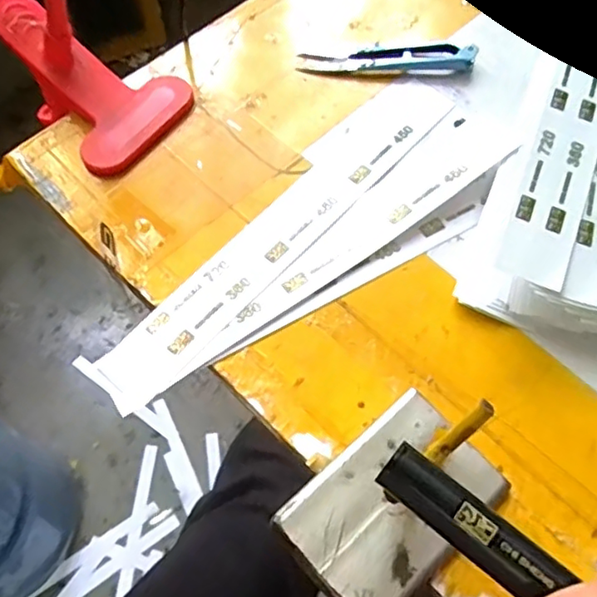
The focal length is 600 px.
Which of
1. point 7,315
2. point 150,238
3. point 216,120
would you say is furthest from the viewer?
point 7,315

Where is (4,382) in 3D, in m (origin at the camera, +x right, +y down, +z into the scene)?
(-0.498, 0.142, 1.008)

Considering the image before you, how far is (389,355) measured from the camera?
10.81 inches

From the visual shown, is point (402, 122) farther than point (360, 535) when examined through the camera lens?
Yes

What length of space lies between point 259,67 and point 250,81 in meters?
0.011

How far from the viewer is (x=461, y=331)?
0.920 ft

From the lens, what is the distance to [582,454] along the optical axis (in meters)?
0.256

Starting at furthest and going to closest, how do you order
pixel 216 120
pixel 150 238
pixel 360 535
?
pixel 216 120
pixel 150 238
pixel 360 535

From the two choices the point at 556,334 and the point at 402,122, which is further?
the point at 402,122

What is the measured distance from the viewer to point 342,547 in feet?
0.764

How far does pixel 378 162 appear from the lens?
1.054ft

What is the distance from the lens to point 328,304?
0.935 ft

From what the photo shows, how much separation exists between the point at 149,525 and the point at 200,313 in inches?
29.37

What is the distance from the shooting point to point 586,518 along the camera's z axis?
0.245 m

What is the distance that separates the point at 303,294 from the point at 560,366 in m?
0.123

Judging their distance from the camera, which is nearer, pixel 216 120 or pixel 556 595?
pixel 556 595

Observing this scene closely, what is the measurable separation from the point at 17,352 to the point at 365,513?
942 mm

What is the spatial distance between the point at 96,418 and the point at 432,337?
0.814 meters

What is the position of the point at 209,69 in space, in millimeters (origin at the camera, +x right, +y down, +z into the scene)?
(-53, -135, 350)

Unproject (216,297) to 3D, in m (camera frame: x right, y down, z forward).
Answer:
(-0.039, -0.001, 0.284)

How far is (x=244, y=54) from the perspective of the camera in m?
0.354

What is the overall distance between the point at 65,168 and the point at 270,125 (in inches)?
4.42

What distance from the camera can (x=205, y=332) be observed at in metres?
0.275
